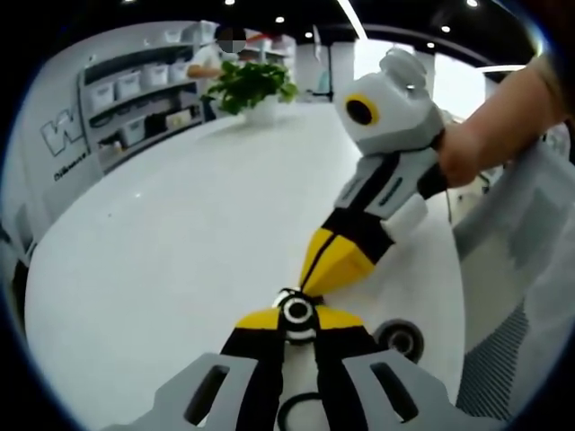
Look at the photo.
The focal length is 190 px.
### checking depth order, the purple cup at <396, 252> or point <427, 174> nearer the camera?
Not in the image

